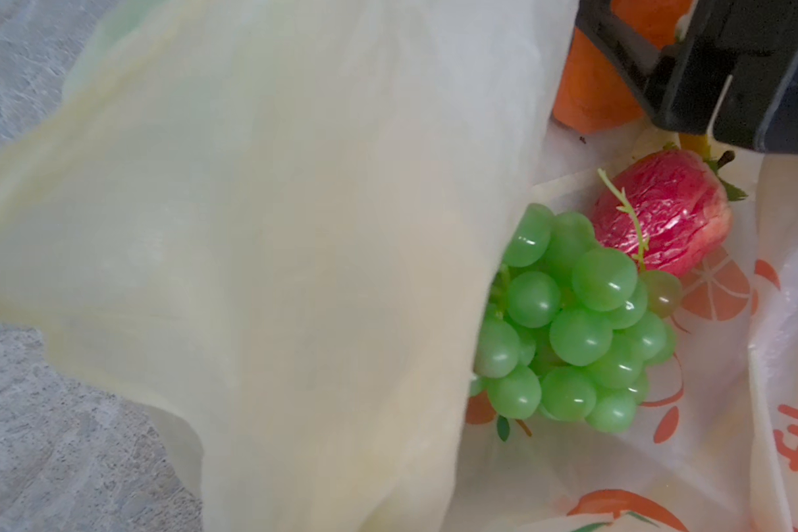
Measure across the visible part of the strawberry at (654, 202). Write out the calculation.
Actual span ≈ 4.4 cm
Opposite edges: (625, 170), (703, 257)
Span in the image = √((703 − 625)² + (257 − 170)²) = 117 px
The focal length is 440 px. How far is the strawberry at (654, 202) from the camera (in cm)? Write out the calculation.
Distance = focal length × actual span / span in the image = 440 × 4.4 / 117 = 16.5 cm
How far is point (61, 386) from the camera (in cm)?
14.1
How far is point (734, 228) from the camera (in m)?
0.184
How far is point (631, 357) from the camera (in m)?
0.148
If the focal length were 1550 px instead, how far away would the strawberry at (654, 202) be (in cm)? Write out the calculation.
Distance = focal length × actual span / span in the image = 1550 × 4.4 / 117 = 58.3 cm
